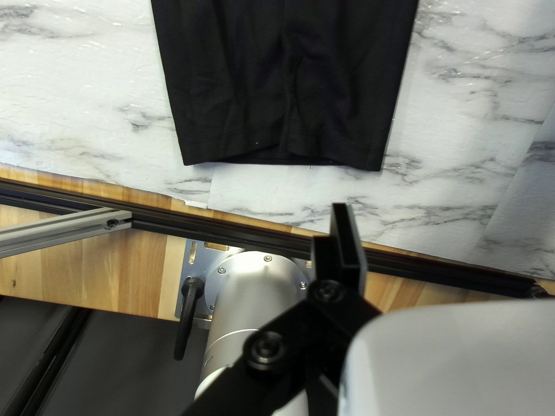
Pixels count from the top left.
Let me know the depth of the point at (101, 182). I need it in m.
0.428 m.

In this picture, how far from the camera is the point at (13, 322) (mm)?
It's roughly 881 mm from the lens.

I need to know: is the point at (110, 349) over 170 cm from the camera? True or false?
false

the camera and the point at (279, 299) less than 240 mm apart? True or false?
false

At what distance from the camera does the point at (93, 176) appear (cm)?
It's roughly 42.1 cm from the lens.

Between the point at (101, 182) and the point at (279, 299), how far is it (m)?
My estimate is 0.220 m.

